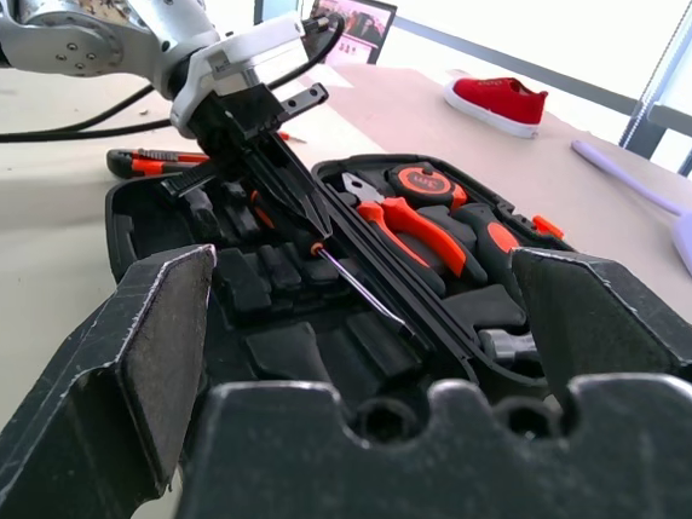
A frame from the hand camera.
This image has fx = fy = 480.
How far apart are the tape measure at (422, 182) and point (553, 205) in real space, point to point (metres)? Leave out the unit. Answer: 0.171
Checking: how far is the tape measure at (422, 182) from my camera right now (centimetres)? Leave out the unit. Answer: 39.8
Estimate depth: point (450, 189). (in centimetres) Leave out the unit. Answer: 39.5
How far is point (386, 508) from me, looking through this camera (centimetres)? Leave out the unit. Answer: 4.0
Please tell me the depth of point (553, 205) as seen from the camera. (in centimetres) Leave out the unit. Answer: 48.7
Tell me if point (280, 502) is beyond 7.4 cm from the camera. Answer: No
